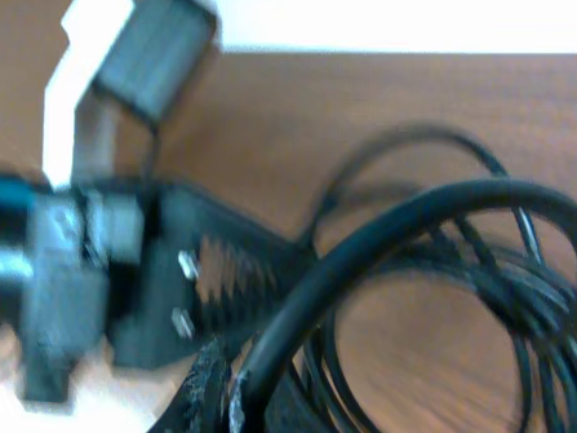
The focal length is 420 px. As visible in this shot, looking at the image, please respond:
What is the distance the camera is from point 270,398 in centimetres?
6.6

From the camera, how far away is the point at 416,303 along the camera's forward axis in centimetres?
37.5

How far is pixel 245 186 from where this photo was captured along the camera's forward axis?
0.555 m

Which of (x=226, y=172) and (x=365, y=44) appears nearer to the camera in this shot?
(x=226, y=172)

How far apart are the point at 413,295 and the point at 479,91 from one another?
0.268 meters

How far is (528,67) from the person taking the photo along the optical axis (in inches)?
19.48

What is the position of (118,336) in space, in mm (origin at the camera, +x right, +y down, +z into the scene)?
(-58, 41, 136)

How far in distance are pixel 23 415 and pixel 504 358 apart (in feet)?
1.620

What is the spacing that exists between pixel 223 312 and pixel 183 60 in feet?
0.288

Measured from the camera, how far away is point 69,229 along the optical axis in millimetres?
106

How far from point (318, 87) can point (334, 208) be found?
24.5 cm

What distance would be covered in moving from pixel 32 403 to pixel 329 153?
0.460 metres

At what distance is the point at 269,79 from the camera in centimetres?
70.6

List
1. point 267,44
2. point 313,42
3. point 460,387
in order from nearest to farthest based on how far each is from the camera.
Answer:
point 460,387, point 313,42, point 267,44

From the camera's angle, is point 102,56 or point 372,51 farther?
point 372,51

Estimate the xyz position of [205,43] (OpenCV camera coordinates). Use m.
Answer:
(-0.027, -0.056, 0.133)

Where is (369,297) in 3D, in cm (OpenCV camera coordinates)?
(7.2, 7.3, 39.2)

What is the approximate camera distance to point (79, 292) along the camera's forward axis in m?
0.110

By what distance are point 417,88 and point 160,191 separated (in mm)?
485

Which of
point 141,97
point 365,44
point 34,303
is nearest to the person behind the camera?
point 34,303

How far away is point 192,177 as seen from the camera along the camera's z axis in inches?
24.22

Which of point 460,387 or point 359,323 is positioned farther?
point 359,323

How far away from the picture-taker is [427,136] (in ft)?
1.603
